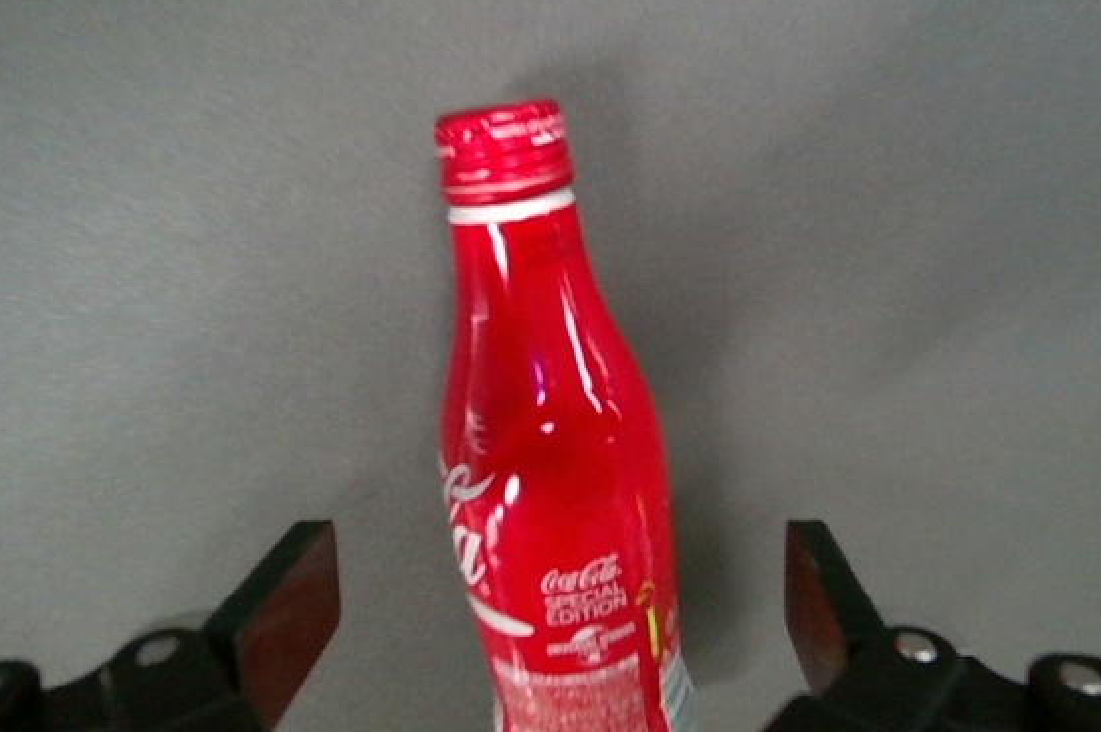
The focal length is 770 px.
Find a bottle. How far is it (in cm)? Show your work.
Pixel: (549, 450)
Opposite edges: (440, 444), (657, 418)
Size in the image = sqrt((657 - 440)^2 + (444 - 418)^2) = 219 px
True size ≈ 4.6 cm
Distance from the camera = focal length * true size / size in the image = 770 * 4.6 / 219 = 16.2 cm
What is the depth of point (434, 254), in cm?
18.0
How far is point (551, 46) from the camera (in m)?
0.172
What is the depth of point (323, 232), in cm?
17.6
